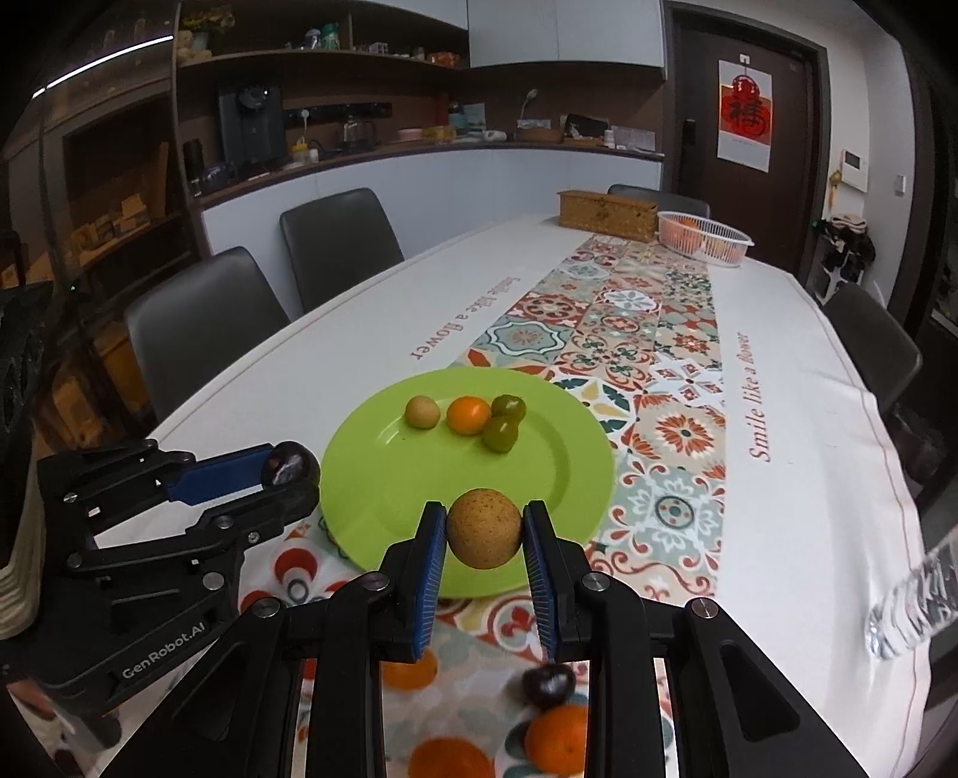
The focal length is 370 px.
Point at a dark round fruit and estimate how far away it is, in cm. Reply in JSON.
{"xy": [546, 684], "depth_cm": 14.4}
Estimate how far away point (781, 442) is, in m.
0.28
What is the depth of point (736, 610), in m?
0.17
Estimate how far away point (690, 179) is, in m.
1.59
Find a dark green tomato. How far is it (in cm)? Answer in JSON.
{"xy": [500, 433], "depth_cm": 27.6}
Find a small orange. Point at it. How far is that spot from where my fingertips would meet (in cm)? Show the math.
Where the fingertips would meet: pixel (487, 513), depth ≈ 12.9 cm
Small orange: pixel (467, 414), depth ≈ 29.0 cm
Forward = object depth - fingertip depth = 29.0 - 12.9 = 16.1 cm
Right of the fingertips ≈ -1.5 cm
Down from the fingertips ≈ -3.5 cm
Straight-line distance = √(forward² + right² + down²) = √(16.1² + (-1.5)² + (-3.5)²) = 16.5 cm
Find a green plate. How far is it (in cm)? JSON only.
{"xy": [384, 468], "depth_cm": 27.8}
